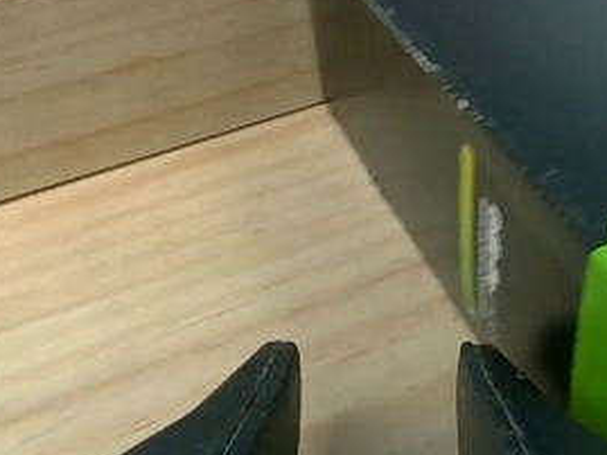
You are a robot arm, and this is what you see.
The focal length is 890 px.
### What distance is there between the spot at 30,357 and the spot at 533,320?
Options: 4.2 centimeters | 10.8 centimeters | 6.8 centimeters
10.8 centimeters

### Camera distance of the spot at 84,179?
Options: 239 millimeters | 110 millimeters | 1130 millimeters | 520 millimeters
239 millimeters

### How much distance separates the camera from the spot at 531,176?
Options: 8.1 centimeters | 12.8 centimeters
12.8 centimeters

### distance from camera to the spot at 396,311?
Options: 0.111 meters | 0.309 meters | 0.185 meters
0.185 meters

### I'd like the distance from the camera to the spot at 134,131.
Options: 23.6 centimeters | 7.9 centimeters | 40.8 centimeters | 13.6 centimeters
23.6 centimeters

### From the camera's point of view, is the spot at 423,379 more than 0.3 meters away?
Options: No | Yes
No

